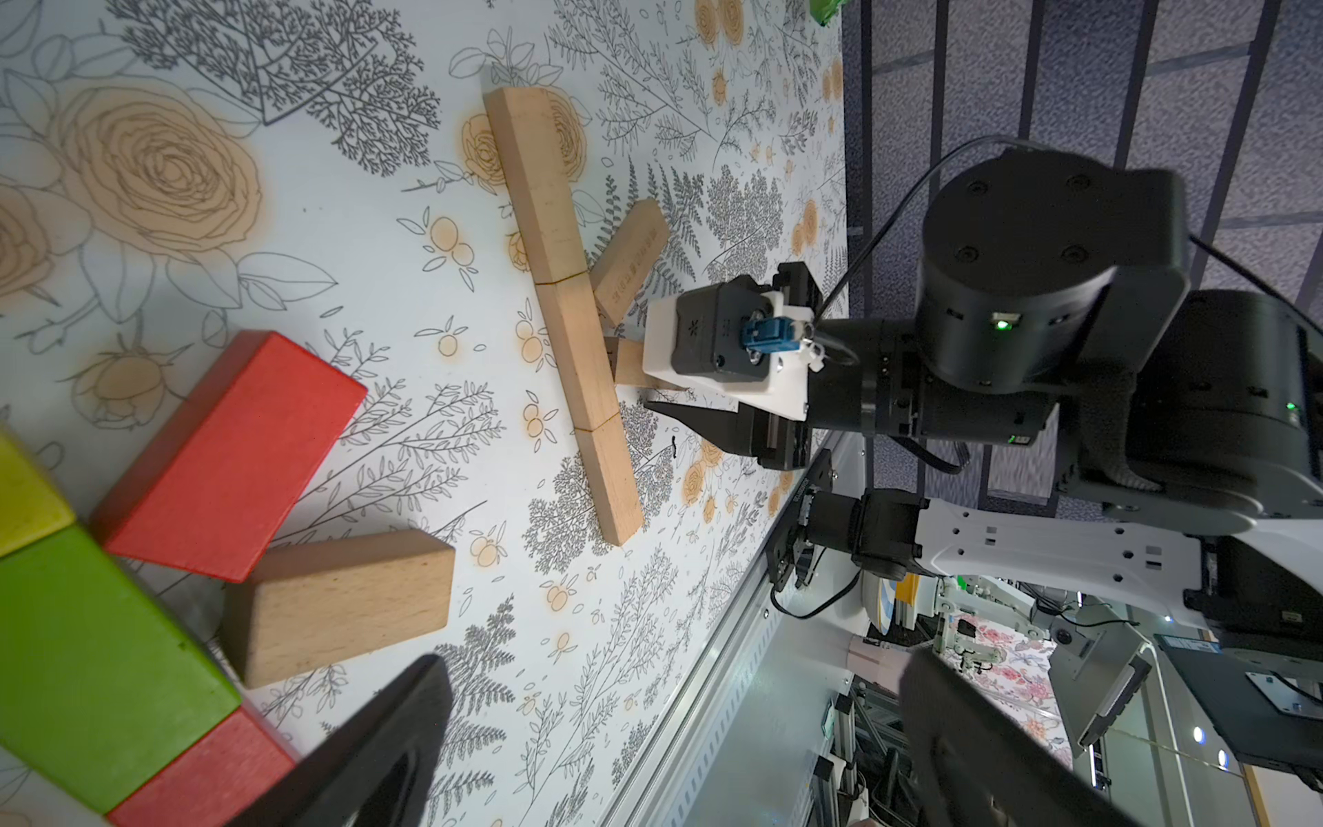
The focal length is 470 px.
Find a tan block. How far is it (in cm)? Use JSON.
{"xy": [337, 598], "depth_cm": 14.5}
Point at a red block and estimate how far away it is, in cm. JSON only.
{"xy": [195, 509], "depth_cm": 11.6}
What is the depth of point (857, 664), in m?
0.870
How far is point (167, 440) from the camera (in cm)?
12.2
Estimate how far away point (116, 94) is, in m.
0.118
